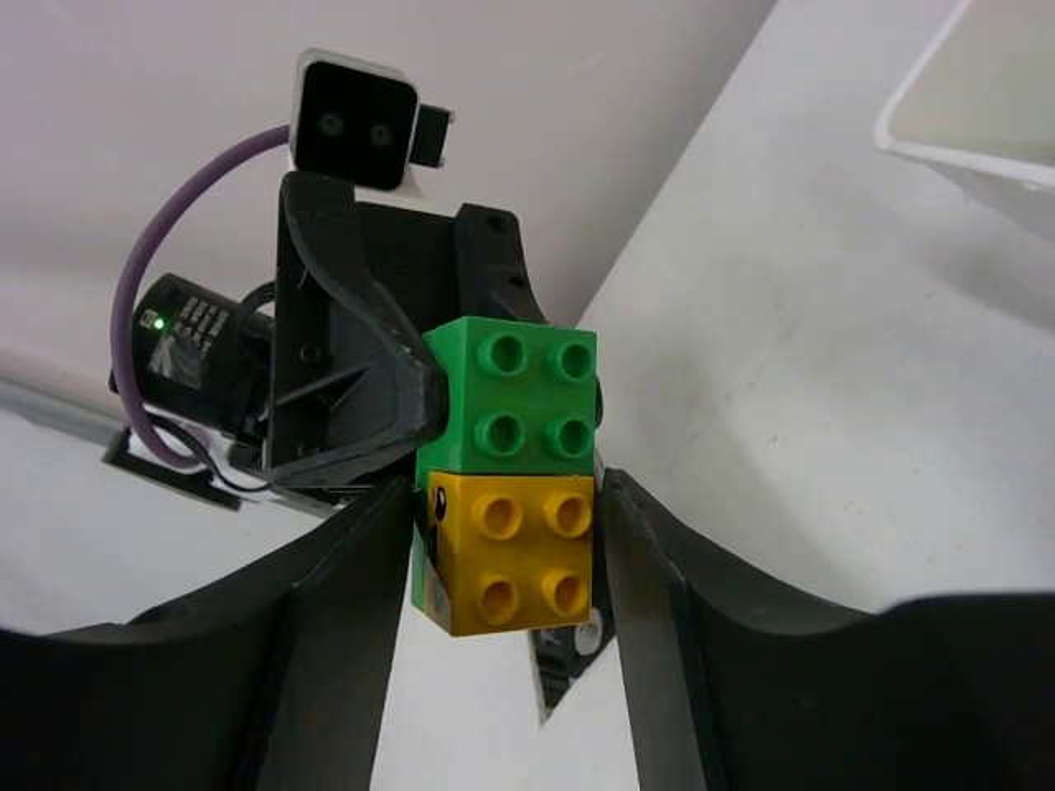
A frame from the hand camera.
Does the yellow brick at (515, 536) measure over 0.7 inches across?
Answer:
yes
Is the yellow brick at (515, 536) located up or down from the green brick at (521, 378), as seen in the picture?
Answer:
down
